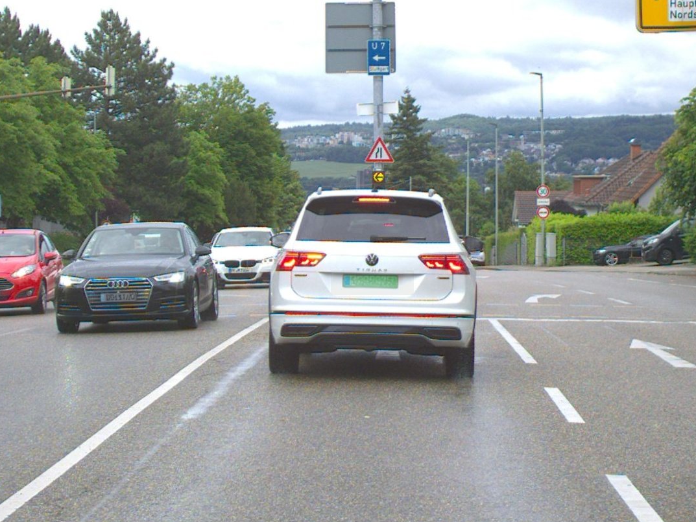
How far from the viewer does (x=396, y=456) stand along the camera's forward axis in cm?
1352

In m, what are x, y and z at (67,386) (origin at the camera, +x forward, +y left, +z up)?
(18.86, 2.39, -1.05)

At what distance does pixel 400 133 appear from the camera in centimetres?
6268

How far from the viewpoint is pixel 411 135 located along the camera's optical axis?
6284 cm

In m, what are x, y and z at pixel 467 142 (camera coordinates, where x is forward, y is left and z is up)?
(63.09, -3.40, 3.34)

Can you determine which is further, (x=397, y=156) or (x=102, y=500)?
(x=397, y=156)

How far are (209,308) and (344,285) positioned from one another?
10.3 m

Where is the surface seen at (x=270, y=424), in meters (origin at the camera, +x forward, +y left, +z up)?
(15.54, 0.54, -1.14)

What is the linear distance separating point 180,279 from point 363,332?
399 inches

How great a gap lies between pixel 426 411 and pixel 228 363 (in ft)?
16.0

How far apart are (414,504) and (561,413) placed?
194 inches

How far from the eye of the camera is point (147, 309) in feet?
93.9

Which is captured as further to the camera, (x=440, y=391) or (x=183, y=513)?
(x=440, y=391)

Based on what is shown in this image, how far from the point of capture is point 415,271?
1866 cm

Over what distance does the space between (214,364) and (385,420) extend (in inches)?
220

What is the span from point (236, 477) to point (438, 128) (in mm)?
50922

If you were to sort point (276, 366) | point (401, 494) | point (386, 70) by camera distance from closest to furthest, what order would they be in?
1. point (401, 494)
2. point (276, 366)
3. point (386, 70)

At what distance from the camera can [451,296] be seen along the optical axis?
18723mm

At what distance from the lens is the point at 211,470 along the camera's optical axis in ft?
42.4

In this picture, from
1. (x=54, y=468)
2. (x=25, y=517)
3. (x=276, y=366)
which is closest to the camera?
(x=25, y=517)

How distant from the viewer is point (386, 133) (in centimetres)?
6287

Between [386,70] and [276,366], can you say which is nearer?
[276,366]

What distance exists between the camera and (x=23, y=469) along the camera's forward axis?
514 inches
